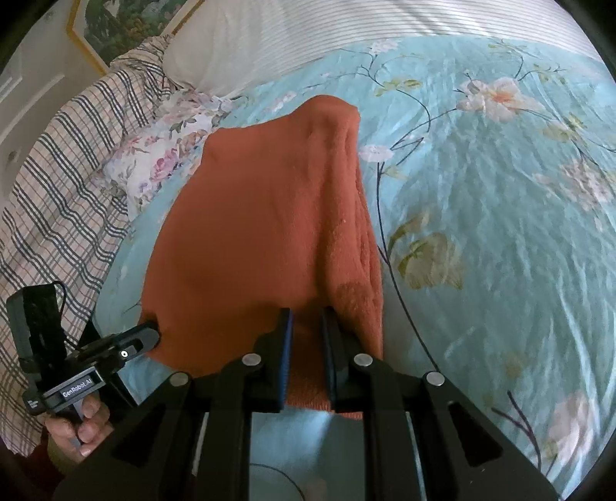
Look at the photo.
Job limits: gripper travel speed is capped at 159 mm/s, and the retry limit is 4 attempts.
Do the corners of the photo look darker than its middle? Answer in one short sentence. Yes, the corners are darkened, with black areas at the edges of the view.
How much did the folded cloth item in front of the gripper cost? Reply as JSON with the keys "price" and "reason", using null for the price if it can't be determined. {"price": null, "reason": "The photo can't show what the cloth item cost."}
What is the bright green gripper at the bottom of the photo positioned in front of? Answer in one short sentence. The gripper at the bottom is black, not bright green, and it is in front of a folded piece of cloth.
how far away is the floral pillow at (161, 153) from the camera in this shot 0.507 meters
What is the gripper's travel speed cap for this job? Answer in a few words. 159 mm/s
Estimate how far from the lens the point at (271, 175) is. 0.177 meters
